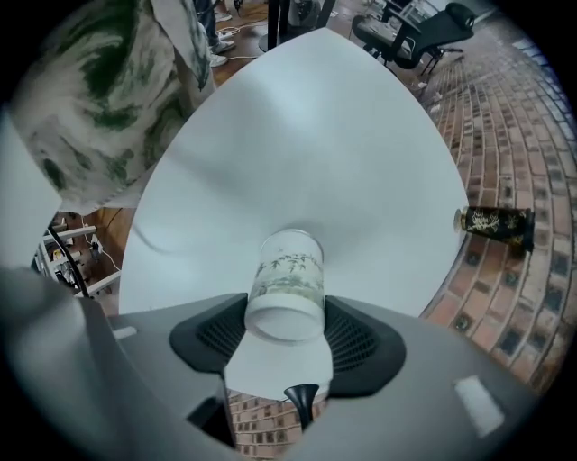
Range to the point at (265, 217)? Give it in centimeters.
15.7 centimeters
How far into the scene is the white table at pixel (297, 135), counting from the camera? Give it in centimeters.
14.5 centimeters
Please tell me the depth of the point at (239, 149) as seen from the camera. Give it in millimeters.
141 millimeters
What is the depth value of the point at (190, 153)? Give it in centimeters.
13.5 centimeters
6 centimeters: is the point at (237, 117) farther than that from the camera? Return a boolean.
true
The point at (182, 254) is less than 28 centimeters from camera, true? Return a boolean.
true
